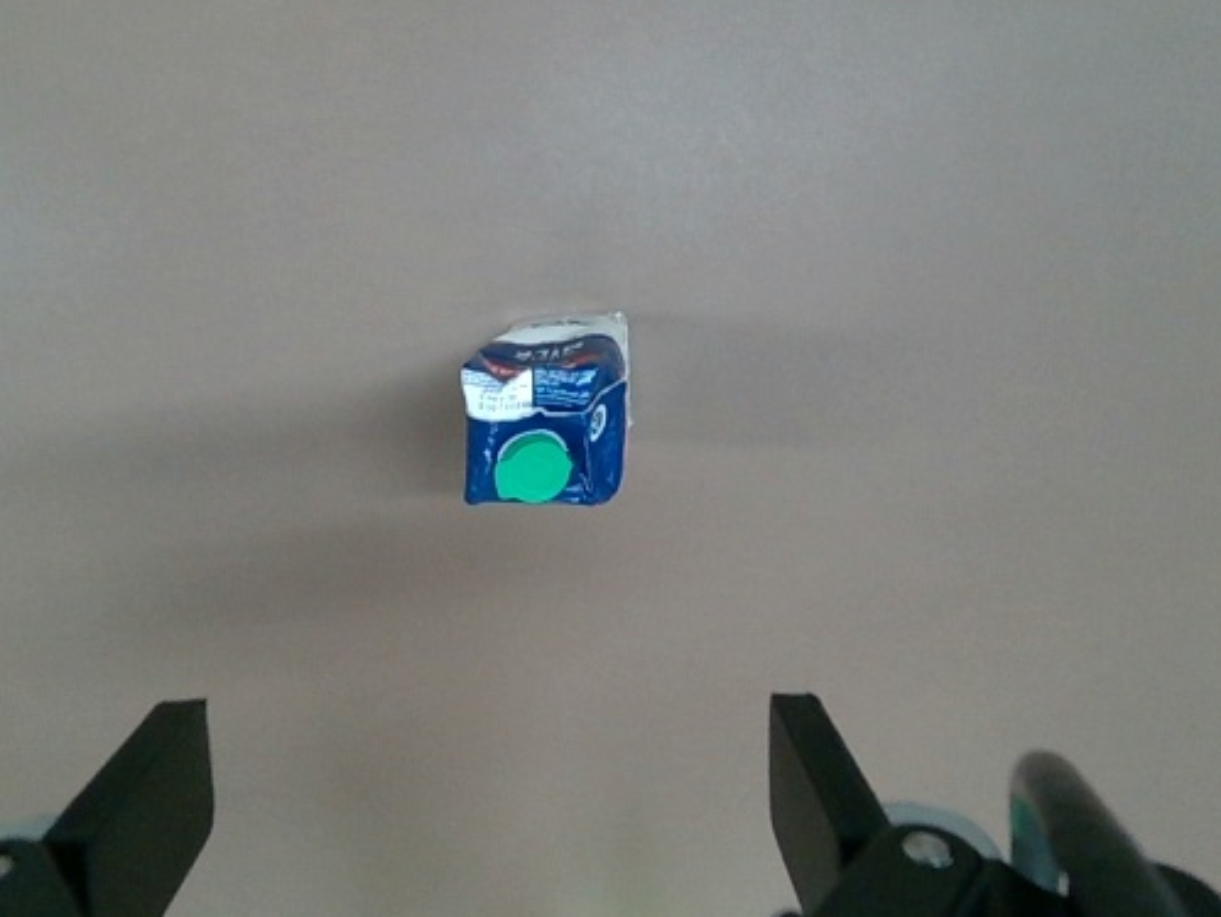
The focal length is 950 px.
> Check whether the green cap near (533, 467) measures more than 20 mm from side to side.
yes
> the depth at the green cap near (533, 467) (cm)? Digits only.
42.4
